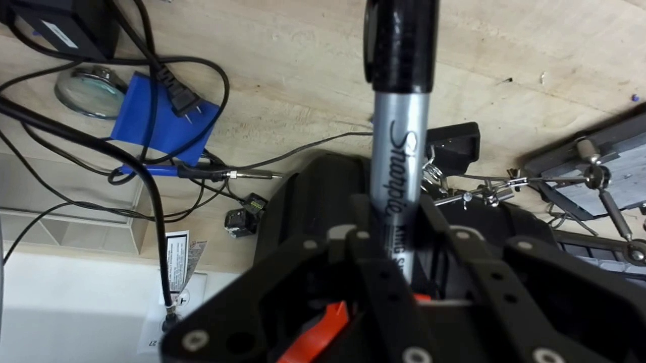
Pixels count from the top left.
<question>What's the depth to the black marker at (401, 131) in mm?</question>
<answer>139</answer>
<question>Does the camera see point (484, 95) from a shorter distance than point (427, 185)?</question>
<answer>yep</answer>
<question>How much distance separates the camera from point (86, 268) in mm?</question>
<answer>612</answer>
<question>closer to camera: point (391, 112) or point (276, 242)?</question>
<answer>point (391, 112)</answer>
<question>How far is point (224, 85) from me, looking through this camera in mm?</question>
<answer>344</answer>
